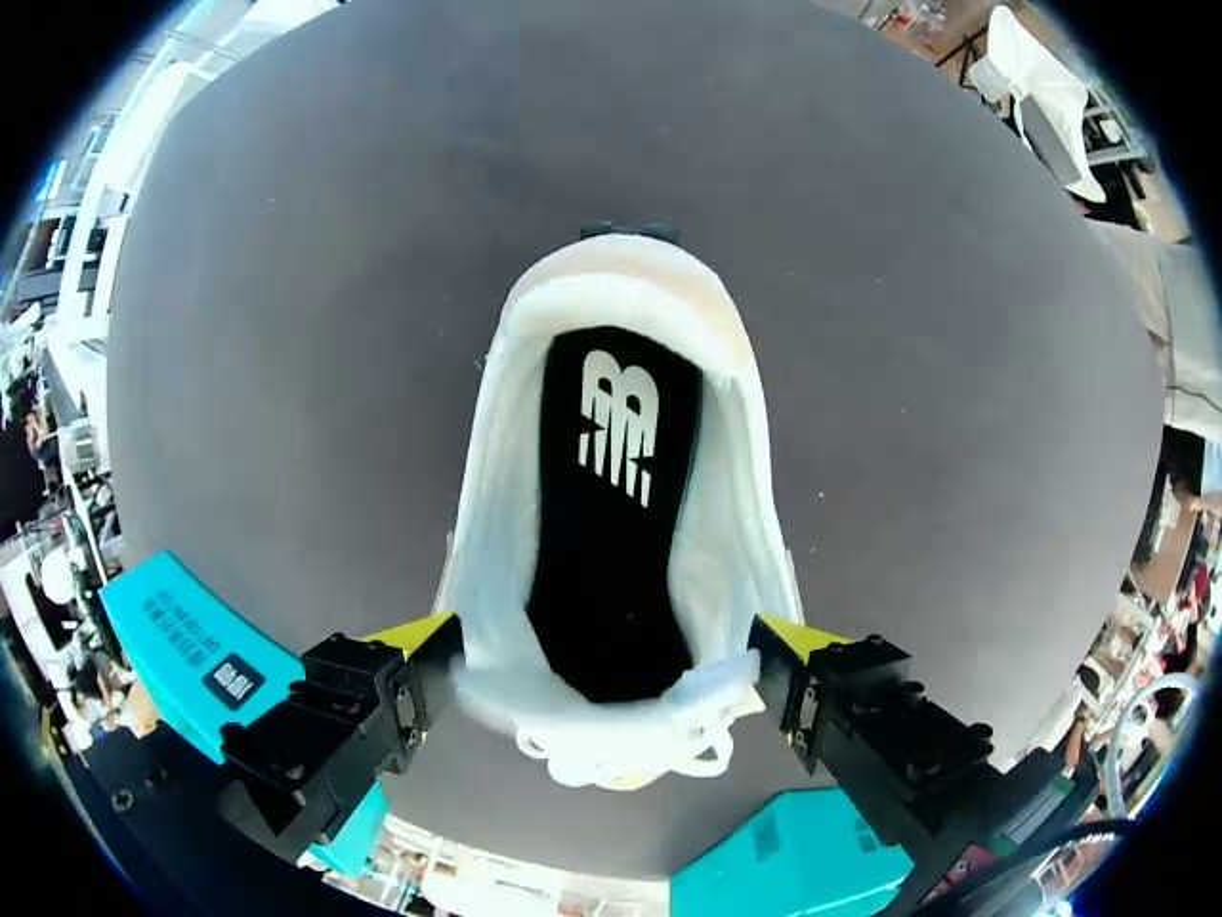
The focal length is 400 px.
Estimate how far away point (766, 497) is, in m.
0.114
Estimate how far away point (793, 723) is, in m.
0.070
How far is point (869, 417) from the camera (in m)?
0.181
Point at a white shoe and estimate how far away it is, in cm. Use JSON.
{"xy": [617, 553], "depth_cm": 16.3}
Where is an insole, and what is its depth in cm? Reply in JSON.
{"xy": [621, 396], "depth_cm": 14.7}
